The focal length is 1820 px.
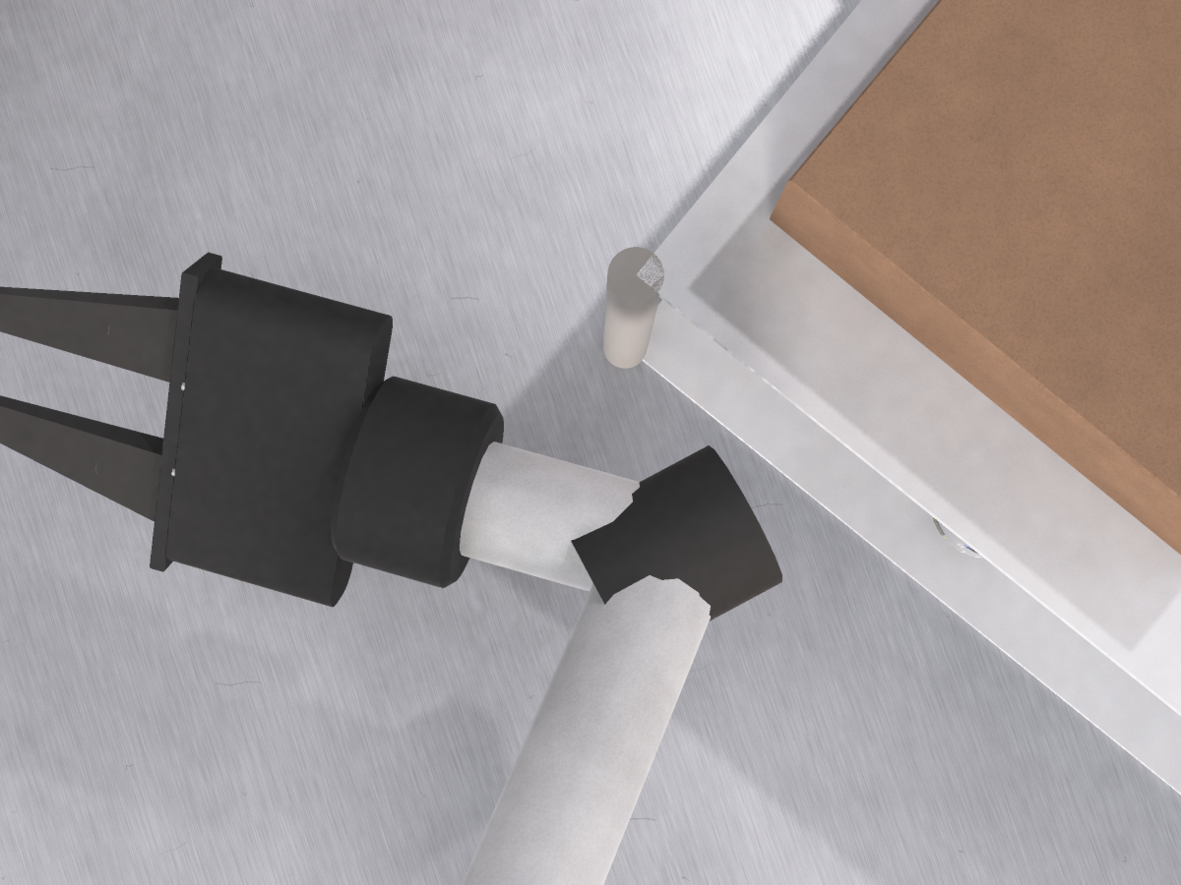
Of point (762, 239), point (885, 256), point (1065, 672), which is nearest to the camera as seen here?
point (885, 256)

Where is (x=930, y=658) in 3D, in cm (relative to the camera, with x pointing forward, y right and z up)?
(85.4, 16.0, -10.2)

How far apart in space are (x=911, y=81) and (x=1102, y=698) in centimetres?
36.5

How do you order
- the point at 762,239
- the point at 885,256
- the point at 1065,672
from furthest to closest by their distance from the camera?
the point at 1065,672
the point at 762,239
the point at 885,256

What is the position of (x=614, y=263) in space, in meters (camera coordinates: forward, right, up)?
(0.667, 0.009, 0.066)

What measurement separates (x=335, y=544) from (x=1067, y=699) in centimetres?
39.4

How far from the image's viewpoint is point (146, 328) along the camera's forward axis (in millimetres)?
624

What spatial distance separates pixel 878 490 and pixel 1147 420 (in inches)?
10.37

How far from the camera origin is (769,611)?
856mm

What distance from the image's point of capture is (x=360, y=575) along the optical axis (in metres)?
0.86

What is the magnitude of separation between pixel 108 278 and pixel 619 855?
36.5 centimetres

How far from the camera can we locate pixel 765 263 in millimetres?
667

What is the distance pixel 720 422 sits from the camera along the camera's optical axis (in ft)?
2.81

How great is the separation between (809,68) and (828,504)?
0.817ft

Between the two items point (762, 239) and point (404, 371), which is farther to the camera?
point (404, 371)

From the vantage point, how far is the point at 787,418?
2.813ft

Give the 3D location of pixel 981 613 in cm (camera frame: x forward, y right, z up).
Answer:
(85.0, 18.3, -8.0)

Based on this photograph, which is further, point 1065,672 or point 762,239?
point 1065,672

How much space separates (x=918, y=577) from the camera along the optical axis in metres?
0.85

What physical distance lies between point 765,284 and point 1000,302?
9.8 centimetres

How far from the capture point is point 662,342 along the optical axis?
0.86m

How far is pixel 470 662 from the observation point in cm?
85.4
